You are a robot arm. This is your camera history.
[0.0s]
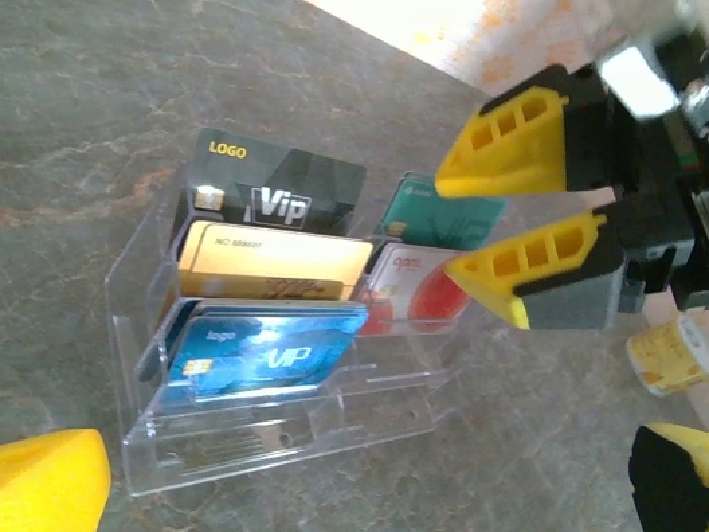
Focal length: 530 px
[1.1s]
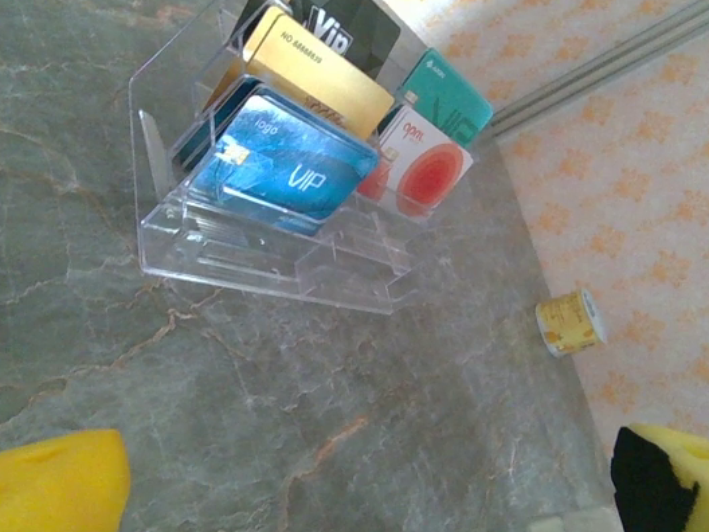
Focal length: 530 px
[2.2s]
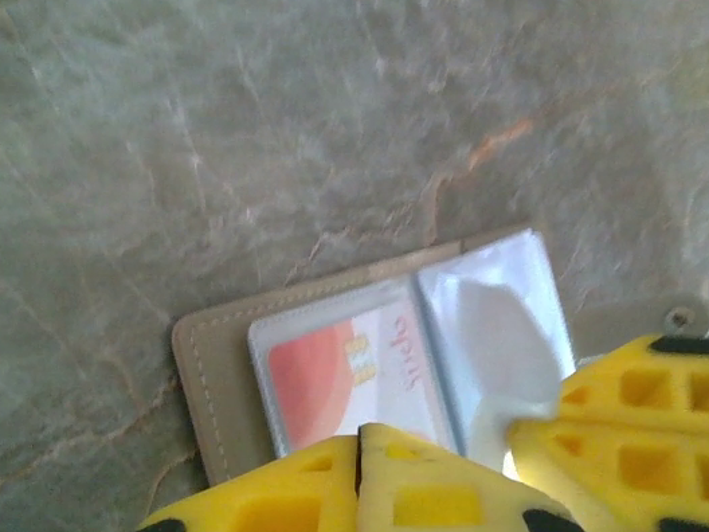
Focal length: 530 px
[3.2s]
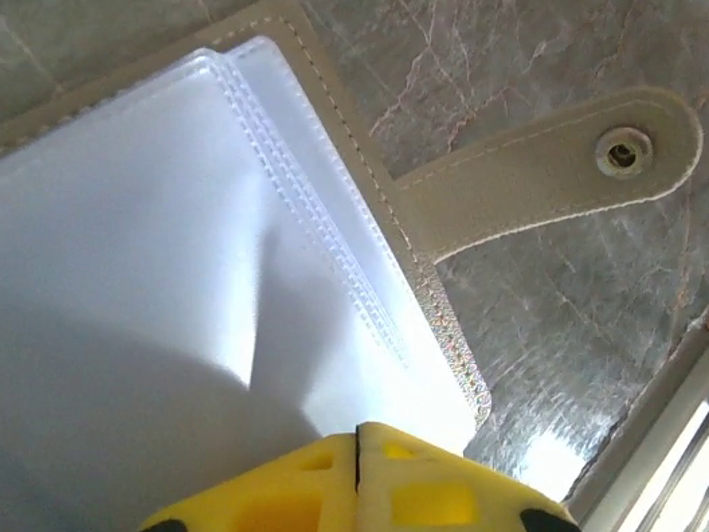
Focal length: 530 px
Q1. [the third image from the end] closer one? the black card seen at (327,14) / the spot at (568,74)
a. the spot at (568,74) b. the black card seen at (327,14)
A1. b.

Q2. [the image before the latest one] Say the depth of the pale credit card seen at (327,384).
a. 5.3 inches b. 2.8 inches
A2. a.

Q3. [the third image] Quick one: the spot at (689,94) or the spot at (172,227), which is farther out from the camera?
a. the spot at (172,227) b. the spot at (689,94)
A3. b.

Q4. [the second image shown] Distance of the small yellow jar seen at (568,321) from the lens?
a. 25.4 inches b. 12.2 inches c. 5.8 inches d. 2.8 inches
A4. a.

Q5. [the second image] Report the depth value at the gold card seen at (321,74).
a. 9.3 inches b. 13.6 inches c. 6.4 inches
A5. a.

